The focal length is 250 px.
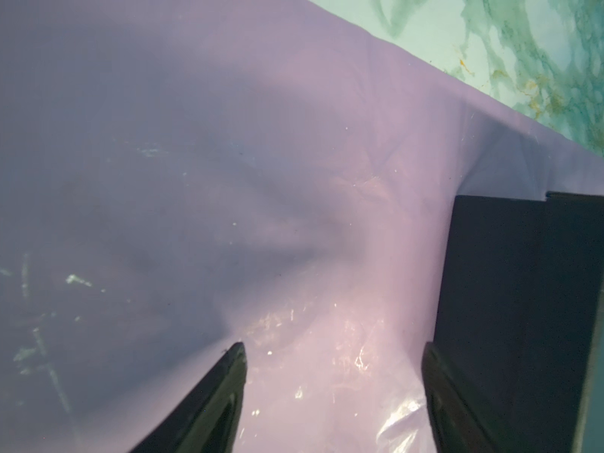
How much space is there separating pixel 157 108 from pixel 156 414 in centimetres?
10.7

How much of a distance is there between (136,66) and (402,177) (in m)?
0.125

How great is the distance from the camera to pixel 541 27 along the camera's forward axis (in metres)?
0.175

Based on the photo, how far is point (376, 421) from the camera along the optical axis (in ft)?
0.505

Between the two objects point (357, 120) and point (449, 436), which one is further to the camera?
point (357, 120)

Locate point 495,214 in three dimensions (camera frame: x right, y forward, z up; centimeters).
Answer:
(11.4, 13.7, 0.7)

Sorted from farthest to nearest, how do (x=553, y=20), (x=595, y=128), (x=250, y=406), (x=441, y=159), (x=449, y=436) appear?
1. (x=595, y=128)
2. (x=553, y=20)
3. (x=441, y=159)
4. (x=250, y=406)
5. (x=449, y=436)

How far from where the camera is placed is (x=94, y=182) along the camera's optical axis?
9.1 centimetres

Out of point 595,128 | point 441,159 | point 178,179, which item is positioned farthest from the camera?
point 595,128

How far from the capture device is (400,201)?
13.9 centimetres

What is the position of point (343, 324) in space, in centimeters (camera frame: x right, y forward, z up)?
(2.3, 13.5, -4.8)

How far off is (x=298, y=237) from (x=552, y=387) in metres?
0.137

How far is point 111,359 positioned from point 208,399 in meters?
0.051

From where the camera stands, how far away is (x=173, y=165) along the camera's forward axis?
0.319 ft

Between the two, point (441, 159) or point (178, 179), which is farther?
point (441, 159)

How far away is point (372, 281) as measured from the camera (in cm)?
13.9

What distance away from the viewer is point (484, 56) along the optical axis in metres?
0.152

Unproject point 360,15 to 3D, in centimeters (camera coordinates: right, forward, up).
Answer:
(2.8, 11.4, 9.5)

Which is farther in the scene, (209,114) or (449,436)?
(209,114)

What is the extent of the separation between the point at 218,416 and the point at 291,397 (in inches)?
2.46

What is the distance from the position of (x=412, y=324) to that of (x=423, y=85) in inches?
5.28

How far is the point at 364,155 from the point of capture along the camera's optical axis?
12.6cm

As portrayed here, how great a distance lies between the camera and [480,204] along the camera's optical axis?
144 mm
